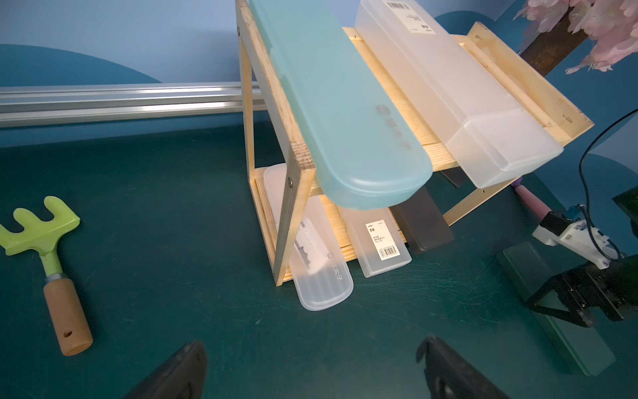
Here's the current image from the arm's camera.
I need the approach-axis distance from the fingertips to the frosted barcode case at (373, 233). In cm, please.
Close to 20.7 centimeters.
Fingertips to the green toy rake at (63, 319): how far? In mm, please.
The gap is 290 millimeters.
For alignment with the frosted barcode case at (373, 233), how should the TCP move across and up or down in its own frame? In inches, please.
The gripper should go 3.2 inches right and 3.2 inches down.
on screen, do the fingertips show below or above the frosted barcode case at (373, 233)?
In the camera image, the fingertips are below the frosted barcode case at (373, 233).
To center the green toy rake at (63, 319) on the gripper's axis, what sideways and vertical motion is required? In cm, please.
To center the green toy rake at (63, 319) on the tool axis, the gripper moves 25.5 centimeters left and 10.2 centimeters down.
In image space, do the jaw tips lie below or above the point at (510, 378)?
In the picture, the jaw tips are above the point at (510, 378).
